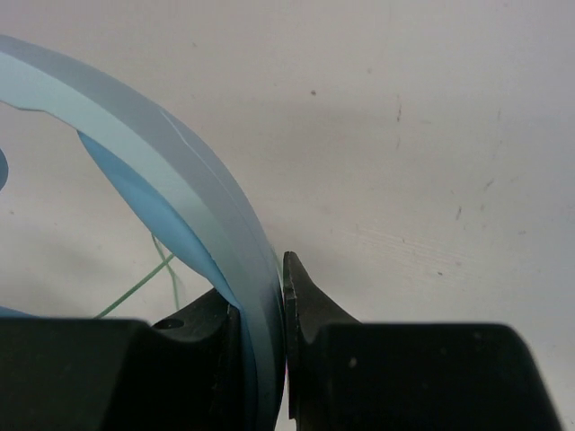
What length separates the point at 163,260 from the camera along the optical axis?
48.1 cm

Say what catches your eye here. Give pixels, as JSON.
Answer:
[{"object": "band", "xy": [206, 197]}]

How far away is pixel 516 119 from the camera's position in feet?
1.24

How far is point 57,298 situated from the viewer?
0.53m

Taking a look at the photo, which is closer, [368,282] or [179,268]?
[368,282]

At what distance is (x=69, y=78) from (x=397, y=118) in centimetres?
39.1

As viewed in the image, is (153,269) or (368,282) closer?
(368,282)

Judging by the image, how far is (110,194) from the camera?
0.53m

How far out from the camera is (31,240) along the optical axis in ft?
1.83

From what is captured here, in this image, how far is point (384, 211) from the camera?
1.327 ft

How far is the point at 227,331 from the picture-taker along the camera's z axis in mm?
73

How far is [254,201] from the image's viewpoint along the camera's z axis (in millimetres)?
454

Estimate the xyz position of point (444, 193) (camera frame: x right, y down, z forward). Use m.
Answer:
(0.173, -0.030, 0.388)

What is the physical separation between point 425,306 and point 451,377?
14.90 inches

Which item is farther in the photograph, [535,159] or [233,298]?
[535,159]

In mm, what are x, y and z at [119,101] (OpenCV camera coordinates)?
(-41, -29, 85)

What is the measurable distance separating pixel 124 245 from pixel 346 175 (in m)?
0.33

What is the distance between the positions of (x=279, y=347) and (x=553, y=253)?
1.193 feet
